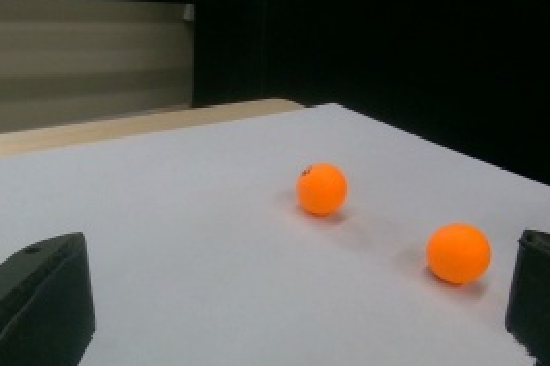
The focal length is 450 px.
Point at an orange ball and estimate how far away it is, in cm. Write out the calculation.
Pixel: (460, 251)
Opposite edges: (457, 224), (457, 284)
Size in pixels = 284 - 224 = 60 px
Real size: about 3.9 cm
Distance from the camera = focal length * real size / size in pixels = 450 * 3.9 / 60 = 29.2 cm
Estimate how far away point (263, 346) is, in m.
0.233
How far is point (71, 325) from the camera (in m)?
0.081
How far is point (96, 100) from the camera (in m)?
1.588
